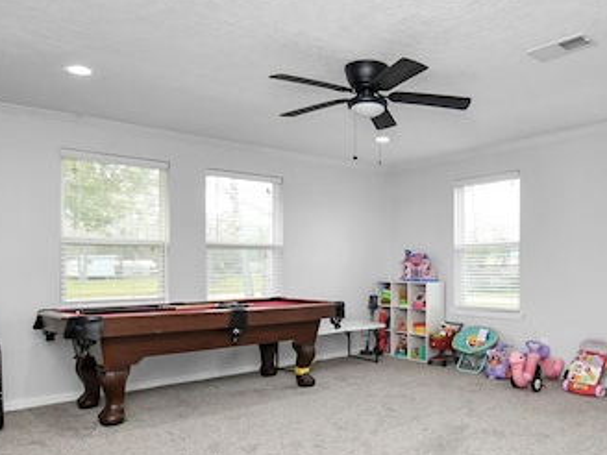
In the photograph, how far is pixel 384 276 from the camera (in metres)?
7.16

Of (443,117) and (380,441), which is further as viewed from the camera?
(443,117)

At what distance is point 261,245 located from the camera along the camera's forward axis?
6212 mm

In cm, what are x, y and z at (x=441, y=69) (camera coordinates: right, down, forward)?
(93, -104, 363)

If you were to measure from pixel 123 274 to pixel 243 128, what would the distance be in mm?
1770

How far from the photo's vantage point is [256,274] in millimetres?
6194

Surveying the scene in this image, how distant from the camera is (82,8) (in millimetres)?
3094

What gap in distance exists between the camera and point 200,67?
12.7 feet

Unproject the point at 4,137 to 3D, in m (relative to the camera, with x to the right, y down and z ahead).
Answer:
(-2.36, -0.70, 4.93)

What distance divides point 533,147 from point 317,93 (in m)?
2.55

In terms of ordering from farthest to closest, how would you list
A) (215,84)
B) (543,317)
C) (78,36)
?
(543,317), (215,84), (78,36)

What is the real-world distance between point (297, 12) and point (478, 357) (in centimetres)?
420

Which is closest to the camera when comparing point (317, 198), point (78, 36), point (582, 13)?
point (582, 13)

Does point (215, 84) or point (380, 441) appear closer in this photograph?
point (380, 441)

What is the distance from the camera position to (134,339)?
425 centimetres

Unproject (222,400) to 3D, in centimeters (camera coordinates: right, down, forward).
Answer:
(-66, 149, 475)

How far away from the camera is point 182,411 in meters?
4.45

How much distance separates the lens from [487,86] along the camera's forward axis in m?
3.91

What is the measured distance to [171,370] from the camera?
5479 mm

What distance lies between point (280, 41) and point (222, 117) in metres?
1.82

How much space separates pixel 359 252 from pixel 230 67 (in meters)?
3.59

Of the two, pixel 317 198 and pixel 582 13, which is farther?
pixel 317 198

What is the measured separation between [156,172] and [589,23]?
410 cm
